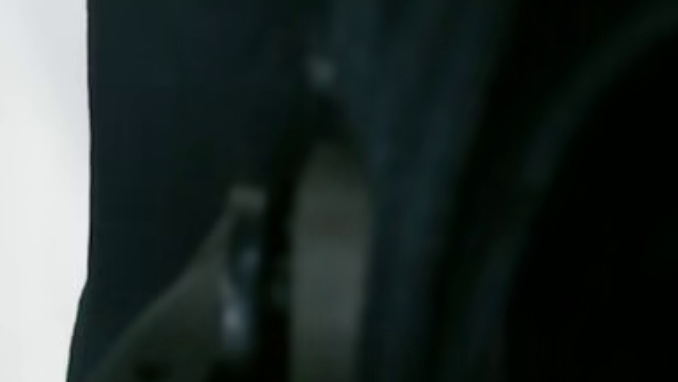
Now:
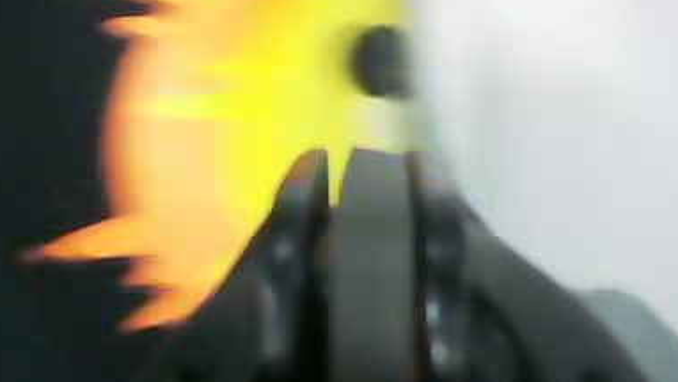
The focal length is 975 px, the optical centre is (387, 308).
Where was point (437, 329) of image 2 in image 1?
moved
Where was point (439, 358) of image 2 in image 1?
moved
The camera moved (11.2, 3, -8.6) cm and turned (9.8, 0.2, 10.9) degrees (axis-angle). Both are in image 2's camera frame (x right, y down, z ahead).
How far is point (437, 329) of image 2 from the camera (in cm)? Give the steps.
Match in image 1: it moved, so can't triangulate
Depth by eye ~ 9.2 cm
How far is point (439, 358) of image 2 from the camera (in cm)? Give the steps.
Match in image 1: it moved, so can't triangulate
Depth by eye ~ 9.1 cm
